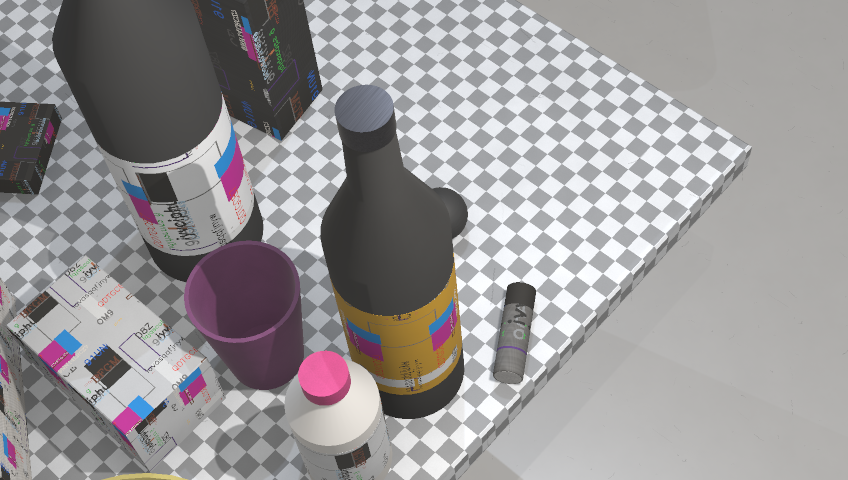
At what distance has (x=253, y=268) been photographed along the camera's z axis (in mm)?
883

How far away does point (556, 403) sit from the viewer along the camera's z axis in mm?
1821

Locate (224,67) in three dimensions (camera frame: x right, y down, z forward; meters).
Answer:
(-0.150, -0.129, 0.977)

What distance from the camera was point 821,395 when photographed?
5.906ft

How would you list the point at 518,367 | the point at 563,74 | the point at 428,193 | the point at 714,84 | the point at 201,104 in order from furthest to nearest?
the point at 714,84 > the point at 563,74 > the point at 518,367 > the point at 201,104 > the point at 428,193

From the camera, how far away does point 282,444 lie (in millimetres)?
889

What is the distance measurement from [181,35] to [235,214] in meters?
0.179

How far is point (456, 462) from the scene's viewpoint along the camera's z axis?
34.44 inches

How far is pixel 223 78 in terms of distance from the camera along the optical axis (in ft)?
3.257

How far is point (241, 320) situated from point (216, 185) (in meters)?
0.104

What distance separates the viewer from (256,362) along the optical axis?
33.85 inches

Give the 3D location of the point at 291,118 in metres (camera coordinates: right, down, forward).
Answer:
(-0.104, -0.095, 1.021)

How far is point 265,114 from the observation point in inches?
39.42

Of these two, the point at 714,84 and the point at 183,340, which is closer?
the point at 183,340

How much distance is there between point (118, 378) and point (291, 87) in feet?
0.894

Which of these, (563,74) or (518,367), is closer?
(518,367)

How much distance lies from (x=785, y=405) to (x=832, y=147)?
0.450 metres

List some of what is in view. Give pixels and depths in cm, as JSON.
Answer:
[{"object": "battery", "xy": [514, 333], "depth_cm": 89.8}, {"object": "bottle", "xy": [392, 264], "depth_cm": 72.6}]
